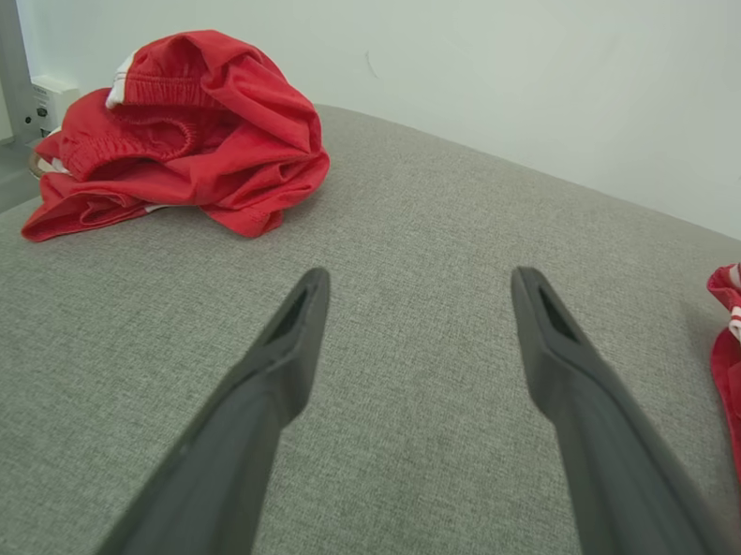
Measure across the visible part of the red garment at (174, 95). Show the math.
Actual size ≈ 9.0 cm
Edge pixels: (173, 36), (176, 205)
Apparent size = √((176 - 173)² + (205 - 36)²) = 169 px
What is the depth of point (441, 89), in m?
0.627
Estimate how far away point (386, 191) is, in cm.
34.1
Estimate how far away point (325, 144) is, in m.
0.402
